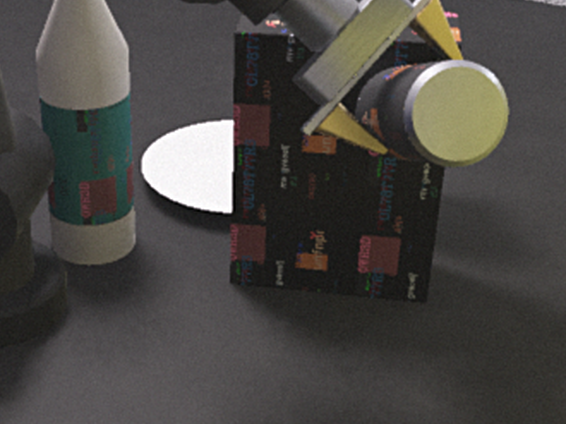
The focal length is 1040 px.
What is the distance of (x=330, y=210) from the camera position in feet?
2.759

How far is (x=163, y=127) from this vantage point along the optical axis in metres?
1.143

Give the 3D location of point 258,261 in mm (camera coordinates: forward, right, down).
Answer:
(873, -21, 42)

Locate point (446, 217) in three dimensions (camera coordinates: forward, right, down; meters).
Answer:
(1.000, 0.152, 0.005)

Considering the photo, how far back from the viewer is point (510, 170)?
1.085 metres

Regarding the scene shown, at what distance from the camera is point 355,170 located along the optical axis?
82.1 cm

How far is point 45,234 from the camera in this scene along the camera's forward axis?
94.3 centimetres

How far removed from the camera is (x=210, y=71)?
128.4cm

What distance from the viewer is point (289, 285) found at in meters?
0.882

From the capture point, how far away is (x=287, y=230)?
2.804ft

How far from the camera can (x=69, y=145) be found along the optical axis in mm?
844
